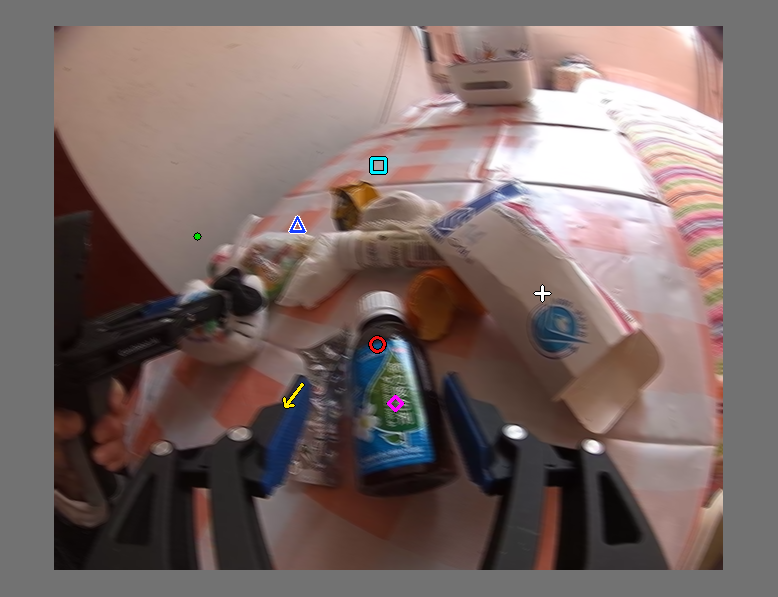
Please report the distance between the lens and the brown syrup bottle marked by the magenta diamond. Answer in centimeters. It's 10.4 centimetres away.
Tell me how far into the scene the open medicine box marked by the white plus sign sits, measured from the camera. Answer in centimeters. Its depth is about 10.6 centimetres.
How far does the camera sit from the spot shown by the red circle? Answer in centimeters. Its depth is about 12.5 centimetres.
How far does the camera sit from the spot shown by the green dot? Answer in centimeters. I'd estimate 49.5 centimetres.
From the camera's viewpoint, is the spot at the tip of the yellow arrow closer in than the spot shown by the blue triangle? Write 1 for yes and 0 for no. 1
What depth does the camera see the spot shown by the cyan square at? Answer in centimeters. 41.5 centimetres from the camera.
